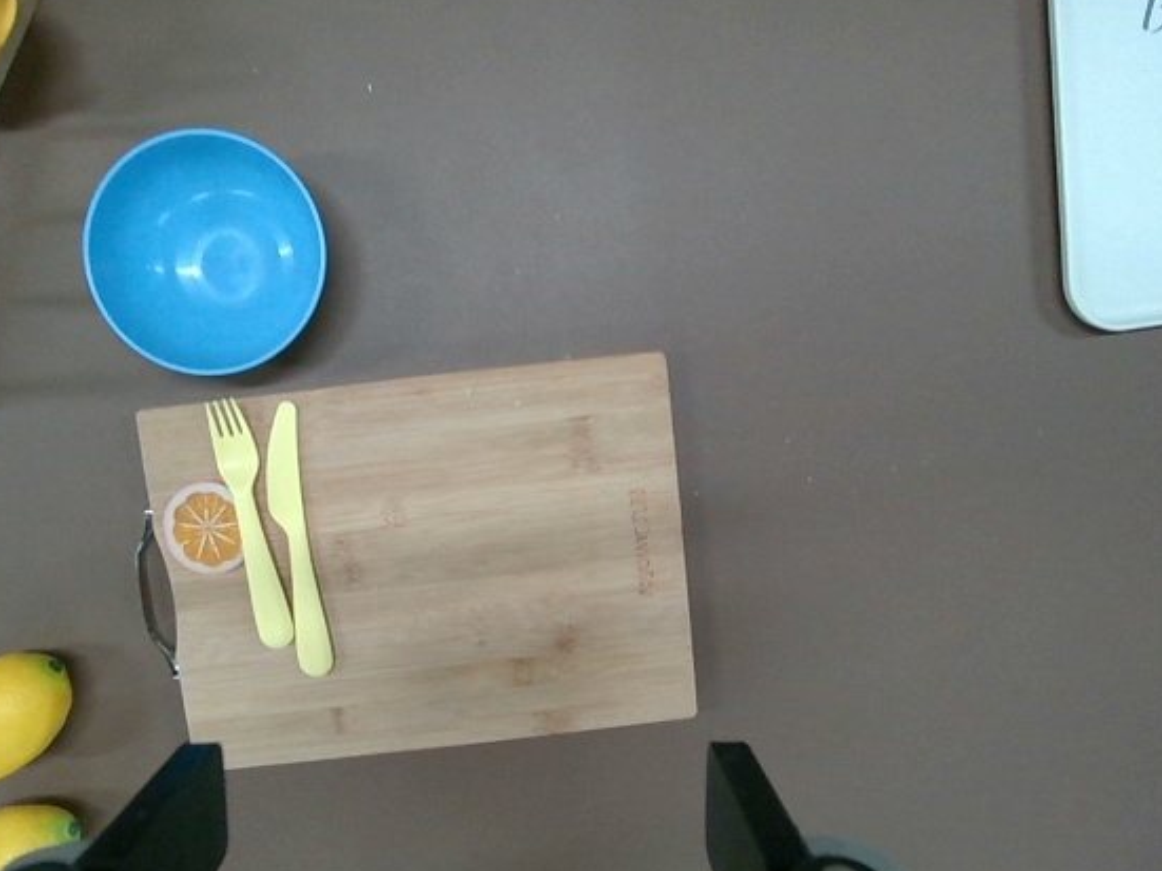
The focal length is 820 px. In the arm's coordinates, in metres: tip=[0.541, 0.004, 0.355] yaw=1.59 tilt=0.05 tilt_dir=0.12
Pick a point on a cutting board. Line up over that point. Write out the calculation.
Cutting board: pixel (496, 507)
Where the gripper would land: (500, 474)
Gap right in the picture ≈ -0.002 m
Gap up in the picture ≈ -0.020 m
Picture right, in the arm's axes = (cos(yaw), sin(yaw)) = (cos(1.59), sin(1.59)) = (-0.019, 1.000)
Picture up, in the arm's axes = (-sin(yaw), cos(yaw)) = (-1.000, -0.019)
Move = gap right × picture right + gap up × picture up = -0.002 × (-0.019, 1.000) + (-0.020) × (-1.000, -0.019) = (0.020, -0.002) m
New position = tip + move = (0.541, 0.004) + (0.020, -0.002) = (0.561, 0.002) m
Length of the move = √(0.020² + (-0.002)²) = 0.02010 m
Lined up before moving (within 0.02 m)? 0.02010 ≥ 0.02, so no
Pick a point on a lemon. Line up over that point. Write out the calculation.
Lemon: pixel (3, 711)
Where the gripper would land: (500, 474)
Gap right in the picture ≈ -0.297 m
Gap up in the picture ≈ -0.130 m
Picture right, in the arm's axes = (cos(yaw), sin(yaw)) = (cos(1.59), sin(1.59)) = (-0.019, 1.000)
Picture up, in the arm's axes = (-sin(yaw), cos(yaw)) = (-1.000, -0.019)
Move = gap right × picture right + gap up × picture up = -0.297 × (-0.019, 1.000) + (-0.130) × (-1.000, -0.019) = (0.136, -0.295) m
New position = tip + move = (0.541, 0.004) + (0.136, -0.295) = (0.677, -0.291) m
Length of the move = √(0.136² + (-0.295)²) = 0.325 m
Lined up before moving (within 0.02 m)? 0.325 ≥ 0.02, so no
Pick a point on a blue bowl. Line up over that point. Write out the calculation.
Blue bowl: pixel (205, 237)
Where the gripper would land: (500, 474)
Gap right in the picture ≈ -0.173 m
Gap up in the picture ≈ 0.146 m
Picture right, in the arm's axes = (cos(yaw), sin(yaw)) = (cos(1.59), sin(1.59)) = (-0.019, 1.000)
Picture up, in the arm's axes = (-sin(yaw), cos(yaw)) = (-1.000, -0.019)
Move = gap right × picture right + gap up × picture up = -0.173 × (-0.019, 1.000) + 0.146 × (-1.000, -0.019) = (-0.143, -0.176) m
New position = tip + move = (0.541, 0.004) + (-0.143, -0.176) = (0.398, -0.172) m
Length of the move = √((-0.143)² + (-0.176)²) = 0.227 m
Lined up before moving (within 0.02 m)? 0.227 ≥ 0.02, so no
